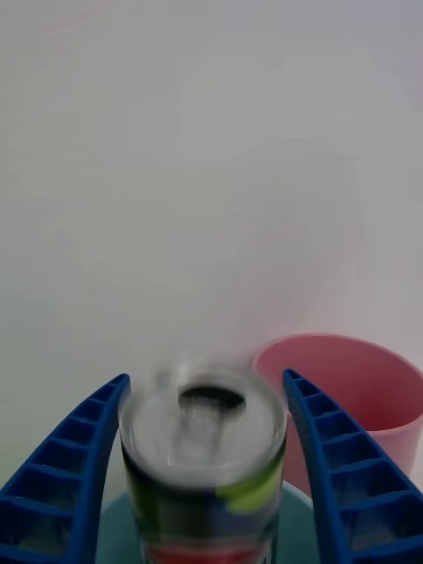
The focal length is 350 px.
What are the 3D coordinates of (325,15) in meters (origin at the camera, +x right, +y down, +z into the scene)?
(0.103, -0.239, 0.306)

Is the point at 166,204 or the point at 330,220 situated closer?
the point at 166,204

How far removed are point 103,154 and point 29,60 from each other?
7.1cm

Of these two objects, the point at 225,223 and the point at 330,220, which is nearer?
the point at 225,223

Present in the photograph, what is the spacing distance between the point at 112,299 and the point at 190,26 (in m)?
0.222

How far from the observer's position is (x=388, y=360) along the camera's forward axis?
14.67 inches

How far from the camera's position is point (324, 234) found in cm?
38.6

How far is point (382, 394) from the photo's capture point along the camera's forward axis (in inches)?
14.93

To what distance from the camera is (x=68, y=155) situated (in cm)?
24.9

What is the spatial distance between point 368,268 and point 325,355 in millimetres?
125

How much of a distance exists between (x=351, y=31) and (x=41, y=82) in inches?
11.08

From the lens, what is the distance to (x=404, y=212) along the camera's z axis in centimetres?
43.5

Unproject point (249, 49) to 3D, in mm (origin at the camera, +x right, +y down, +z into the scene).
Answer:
(33, -195, 286)

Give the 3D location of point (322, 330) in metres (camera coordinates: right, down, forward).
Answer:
(0.140, 0.058, 0.433)

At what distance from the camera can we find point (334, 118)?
0.345 m

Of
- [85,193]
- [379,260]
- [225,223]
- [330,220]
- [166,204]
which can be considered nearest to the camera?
[85,193]

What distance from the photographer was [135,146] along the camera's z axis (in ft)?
0.881

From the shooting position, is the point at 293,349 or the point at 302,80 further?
the point at 293,349

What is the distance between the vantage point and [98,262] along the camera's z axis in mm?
282

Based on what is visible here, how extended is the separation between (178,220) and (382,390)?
28.8 centimetres

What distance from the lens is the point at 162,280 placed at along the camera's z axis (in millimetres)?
313

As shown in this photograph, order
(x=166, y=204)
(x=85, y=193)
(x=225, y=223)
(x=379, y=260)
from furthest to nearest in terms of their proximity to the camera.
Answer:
(x=379, y=260) > (x=225, y=223) > (x=166, y=204) > (x=85, y=193)

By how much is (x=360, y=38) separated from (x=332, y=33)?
3.6cm
